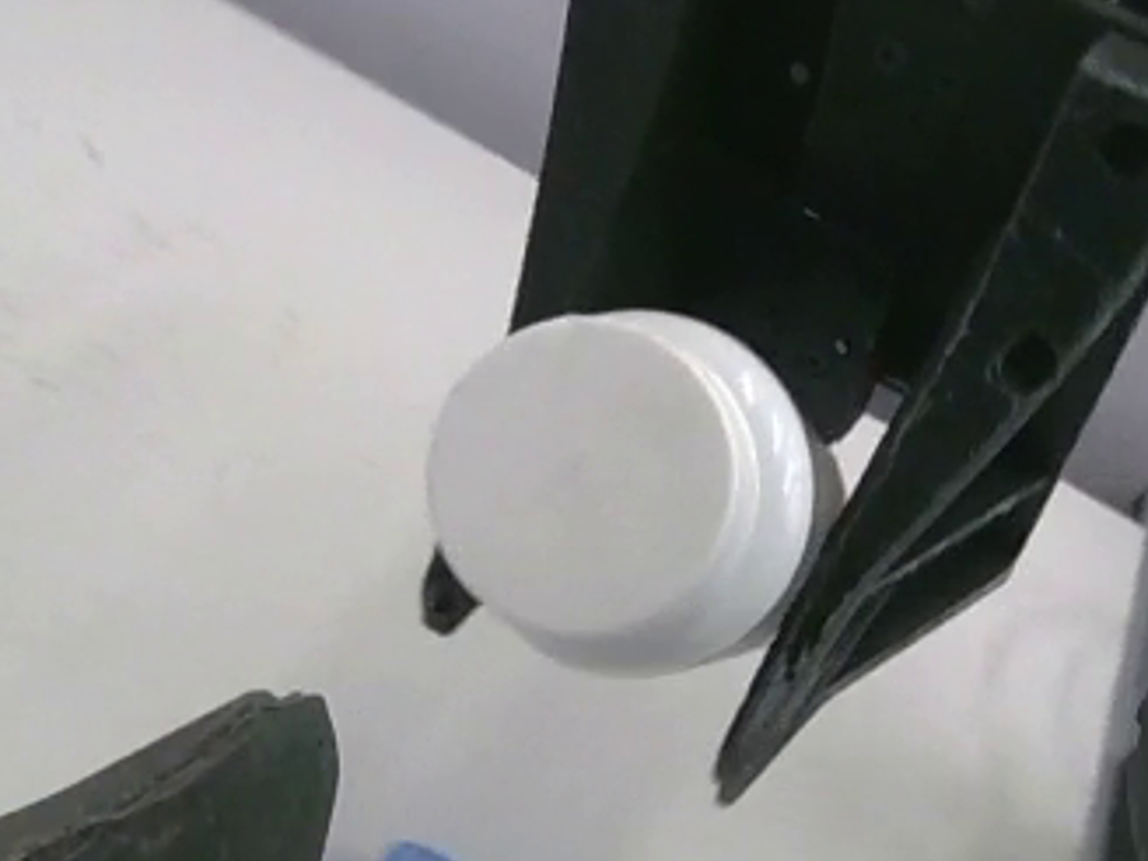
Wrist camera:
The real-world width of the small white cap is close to 5.2 centimetres.
